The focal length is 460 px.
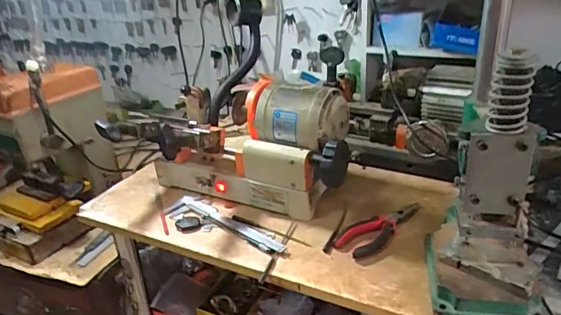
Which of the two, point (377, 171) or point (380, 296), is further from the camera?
point (377, 171)

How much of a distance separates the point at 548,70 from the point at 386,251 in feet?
1.759

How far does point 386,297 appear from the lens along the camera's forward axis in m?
0.536

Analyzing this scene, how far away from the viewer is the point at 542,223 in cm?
66.4

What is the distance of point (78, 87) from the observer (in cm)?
85.6

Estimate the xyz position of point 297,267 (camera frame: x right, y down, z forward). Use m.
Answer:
(0.022, 0.144, 0.605)

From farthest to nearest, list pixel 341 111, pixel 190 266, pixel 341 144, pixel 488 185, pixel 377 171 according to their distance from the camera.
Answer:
pixel 190 266, pixel 377 171, pixel 341 111, pixel 341 144, pixel 488 185

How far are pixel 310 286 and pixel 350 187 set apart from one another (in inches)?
8.93

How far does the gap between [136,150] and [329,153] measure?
658 millimetres

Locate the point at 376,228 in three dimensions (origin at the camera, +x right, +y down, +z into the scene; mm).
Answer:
(135, 100, 653)

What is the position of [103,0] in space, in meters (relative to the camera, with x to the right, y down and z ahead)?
(-0.417, -0.370, 1.094)

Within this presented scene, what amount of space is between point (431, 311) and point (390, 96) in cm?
42.7

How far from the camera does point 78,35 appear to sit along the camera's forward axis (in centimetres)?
128.4

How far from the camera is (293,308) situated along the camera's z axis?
82.9 cm

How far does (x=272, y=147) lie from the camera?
66.8 centimetres

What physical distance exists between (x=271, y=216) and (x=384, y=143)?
0.271 metres

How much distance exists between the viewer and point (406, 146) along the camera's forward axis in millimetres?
786

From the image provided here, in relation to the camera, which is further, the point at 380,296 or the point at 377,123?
the point at 377,123

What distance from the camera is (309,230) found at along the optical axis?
68.2 cm

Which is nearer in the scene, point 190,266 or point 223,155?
point 223,155

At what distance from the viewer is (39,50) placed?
0.782m

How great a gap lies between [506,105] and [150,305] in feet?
2.221

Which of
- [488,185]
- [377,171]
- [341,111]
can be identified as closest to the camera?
[488,185]
